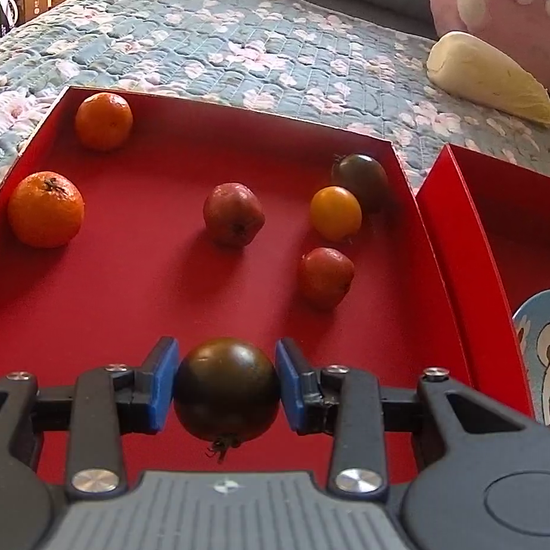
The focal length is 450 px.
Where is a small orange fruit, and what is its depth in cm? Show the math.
Location: (335, 211)
Endpoints: (322, 188), (347, 238)
Size in pixels = sqrt((347 - 322)^2 + (238 - 188)^2) = 56 px
True size ≈ 3.3 cm
Distance = focal length * true size / size in pixels = 450 * 3.3 / 56 = 26.5 cm
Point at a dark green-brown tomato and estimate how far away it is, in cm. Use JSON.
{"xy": [226, 387], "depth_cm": 12.9}
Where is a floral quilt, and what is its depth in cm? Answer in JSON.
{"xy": [198, 25], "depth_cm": 46.8}
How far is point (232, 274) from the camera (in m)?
0.24
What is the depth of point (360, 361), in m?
0.22
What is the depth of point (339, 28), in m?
0.56
